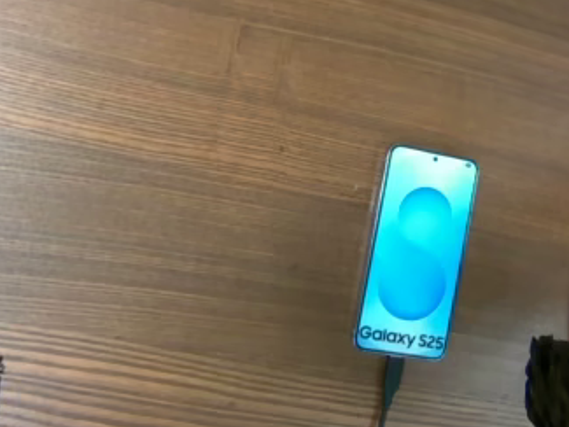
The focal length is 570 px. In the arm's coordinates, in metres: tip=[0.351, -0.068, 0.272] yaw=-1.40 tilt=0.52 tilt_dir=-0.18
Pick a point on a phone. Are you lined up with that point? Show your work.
Phone: pixel (426, 191)
Going straight down, the gripper lands at: (188, 229)
Gap right in the image ~ 0.165 m
Gap up in the image ~ 0.025 m
Image right, in the arm's axes = (cos(yaw), sin(yaw)) = (cos(-1.40), sin(-1.40)) = (0.170, -0.985)
Image up, in the arm's axes = (-sin(yaw), cos(yaw)) = (0.985, 0.170)
Move = gap right * image right + gap up * image up = 0.165 * (0.170, -0.985) + 0.025 * (0.985, 0.170) = (0.053, -0.158) m
New position = tip + move = (0.351, -0.068) + (0.053, -0.158) = (0.404, -0.226) m
Length of the move = sqrt(0.053**2 + (-0.158)**2) = 0.167 m
Lined up (within 0.02 m)? 0.167 >= 0.02, so no
